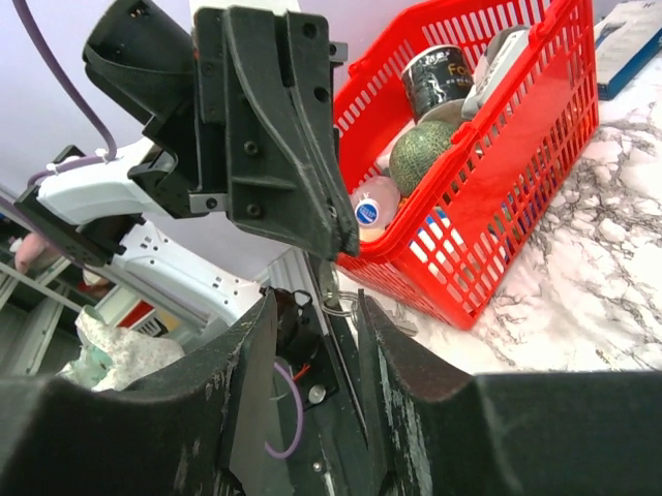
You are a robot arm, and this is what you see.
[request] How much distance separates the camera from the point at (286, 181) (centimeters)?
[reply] Maybe 18.4cm.
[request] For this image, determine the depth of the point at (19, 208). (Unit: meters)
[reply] Maybe 0.424m.
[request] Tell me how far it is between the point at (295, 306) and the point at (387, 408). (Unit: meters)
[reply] I'd say 0.564m.
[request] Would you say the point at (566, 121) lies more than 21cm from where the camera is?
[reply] Yes
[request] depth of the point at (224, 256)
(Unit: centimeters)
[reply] About 88.2cm from the camera.
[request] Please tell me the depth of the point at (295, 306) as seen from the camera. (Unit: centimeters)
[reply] Around 62.5cm.
